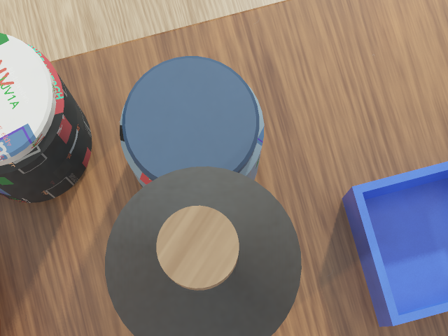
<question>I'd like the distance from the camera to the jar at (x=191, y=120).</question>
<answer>54 cm.</answer>
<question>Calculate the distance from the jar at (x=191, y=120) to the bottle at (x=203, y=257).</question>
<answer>22 cm.</answer>
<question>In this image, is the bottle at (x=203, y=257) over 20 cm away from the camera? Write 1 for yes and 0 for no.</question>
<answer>1</answer>
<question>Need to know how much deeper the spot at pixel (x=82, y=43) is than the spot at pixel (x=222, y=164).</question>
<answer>111 cm.</answer>
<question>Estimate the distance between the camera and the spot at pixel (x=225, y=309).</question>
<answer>37 cm.</answer>
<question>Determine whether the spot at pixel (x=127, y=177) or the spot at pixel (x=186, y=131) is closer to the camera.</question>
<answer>The spot at pixel (x=186, y=131).</answer>
